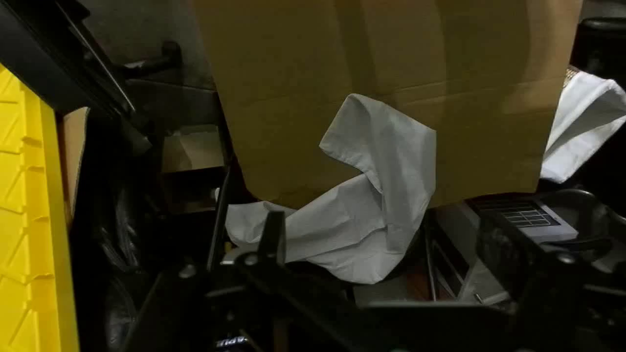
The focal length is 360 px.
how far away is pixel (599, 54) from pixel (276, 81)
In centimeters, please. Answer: 92.2 centimeters
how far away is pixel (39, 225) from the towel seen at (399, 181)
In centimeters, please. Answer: 55.8 centimeters
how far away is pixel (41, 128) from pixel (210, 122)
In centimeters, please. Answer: 73.7 centimeters
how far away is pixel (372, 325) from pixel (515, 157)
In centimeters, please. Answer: 72.4 centimeters
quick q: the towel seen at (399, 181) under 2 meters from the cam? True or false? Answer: True
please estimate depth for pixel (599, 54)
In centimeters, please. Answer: 94.4 centimeters
